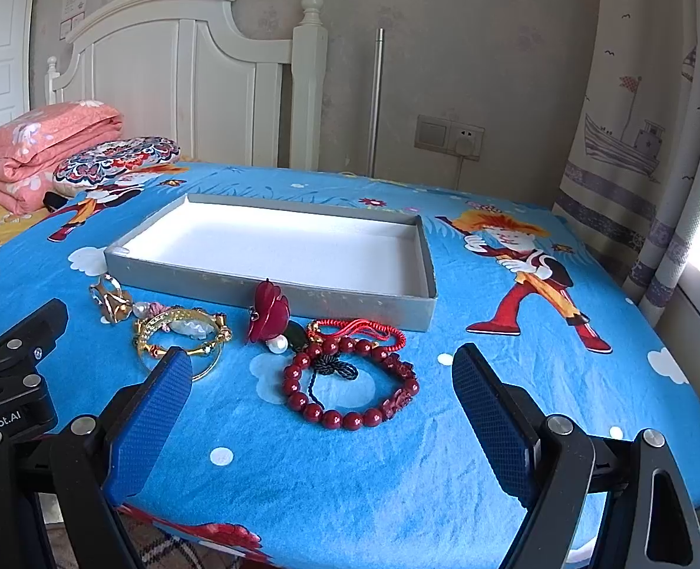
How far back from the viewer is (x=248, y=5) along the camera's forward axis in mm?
813

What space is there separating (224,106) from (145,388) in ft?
3.533

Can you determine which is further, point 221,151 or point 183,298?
point 221,151

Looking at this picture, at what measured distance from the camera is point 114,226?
0.388 meters

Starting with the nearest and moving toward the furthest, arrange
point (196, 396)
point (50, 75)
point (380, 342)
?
point (196, 396), point (380, 342), point (50, 75)

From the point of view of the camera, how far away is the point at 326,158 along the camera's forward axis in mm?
977

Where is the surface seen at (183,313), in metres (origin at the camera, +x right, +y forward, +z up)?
(-0.120, 0.245, -0.022)

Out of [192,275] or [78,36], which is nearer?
[192,275]

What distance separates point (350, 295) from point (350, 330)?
26 mm

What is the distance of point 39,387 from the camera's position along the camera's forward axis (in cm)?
8.3

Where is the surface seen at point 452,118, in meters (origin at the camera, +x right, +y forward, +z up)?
(0.266, 0.822, 0.410)

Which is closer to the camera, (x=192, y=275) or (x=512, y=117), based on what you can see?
(x=192, y=275)

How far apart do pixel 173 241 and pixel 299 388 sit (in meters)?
0.243

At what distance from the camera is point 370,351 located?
0.247 m

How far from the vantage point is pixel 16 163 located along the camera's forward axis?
0.719 metres

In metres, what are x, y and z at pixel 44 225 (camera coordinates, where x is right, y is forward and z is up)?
(-0.428, 0.373, 0.074)

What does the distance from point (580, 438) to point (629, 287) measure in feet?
1.484

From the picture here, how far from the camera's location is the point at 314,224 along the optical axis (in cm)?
41.2

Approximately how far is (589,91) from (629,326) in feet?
1.591

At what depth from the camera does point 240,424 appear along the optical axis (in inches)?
7.60

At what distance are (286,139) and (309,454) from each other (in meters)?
0.935

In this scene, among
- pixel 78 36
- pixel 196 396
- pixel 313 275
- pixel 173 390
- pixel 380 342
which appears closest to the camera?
pixel 173 390

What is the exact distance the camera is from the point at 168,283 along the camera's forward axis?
0.280 meters
